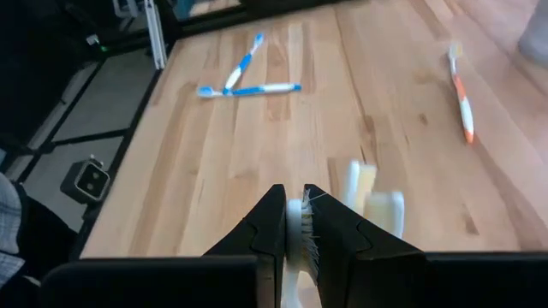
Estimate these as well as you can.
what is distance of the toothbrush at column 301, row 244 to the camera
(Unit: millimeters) Approx. 92mm.
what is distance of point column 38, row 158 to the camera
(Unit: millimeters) Approx. 1950mm.
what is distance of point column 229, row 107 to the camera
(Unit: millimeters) Approx. 466mm.
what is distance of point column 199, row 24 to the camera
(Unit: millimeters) Approx. 661mm.
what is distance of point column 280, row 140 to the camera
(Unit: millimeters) Approx. 392mm.
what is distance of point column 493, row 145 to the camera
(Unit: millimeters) Approx. 310mm.
